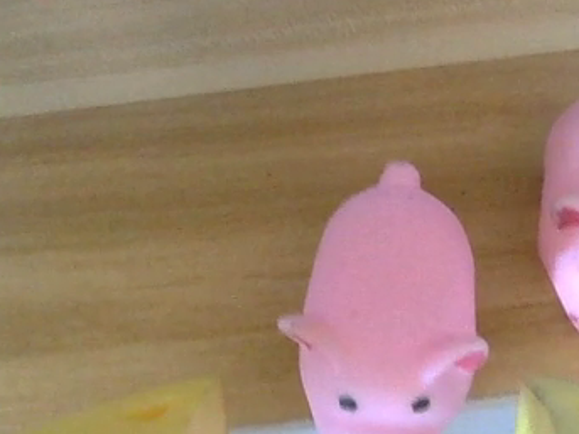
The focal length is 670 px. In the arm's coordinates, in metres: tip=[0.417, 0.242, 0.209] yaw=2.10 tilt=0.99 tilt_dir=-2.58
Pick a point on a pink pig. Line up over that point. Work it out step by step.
Pink pig: at (392, 309)
Spot straight below the gripper: (377, 428)
Error right in the image ≈ 0.003 m
Error up in the image ≈ 0.017 m
Image right, in the arm's axes = (cos(yaw), sin(yaw)) = (cos(2.10), sin(2.10)) = (-0.505, 0.863)
Image up, in the arm's axes = (-sin(yaw), cos(yaw)) = (-0.863, -0.505)
Move = error right × image right + error up × image up = 0.003 × (-0.505, 0.863) + 0.017 × (-0.863, -0.505) = (-0.016, -0.006) m
Target = tip + move = (0.417, 0.242) + (-0.016, -0.006) = (0.401, 0.236) m
Length of the move = √((-0.016)² + (-0.006)²) = 0.017 m
Already lined up (within 0.02 m)? 0.017 < 0.02, so yes
